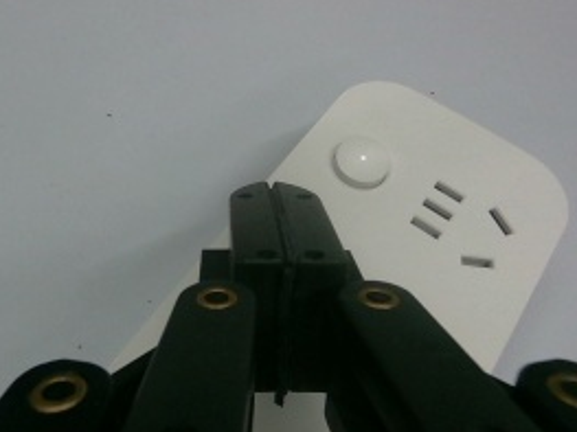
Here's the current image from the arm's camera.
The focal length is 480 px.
1. Where along the depth axis is the plain round button, counting from the camera? Round it. Use a full sentence.
Relative to the camera, the plain round button sits at a depth of 13cm.
2. what depth is the white power strip at pixel x=444, y=202 at
Round it. Use a full sentence.
The picture puts the white power strip at pixel x=444, y=202 at a depth of 12cm.
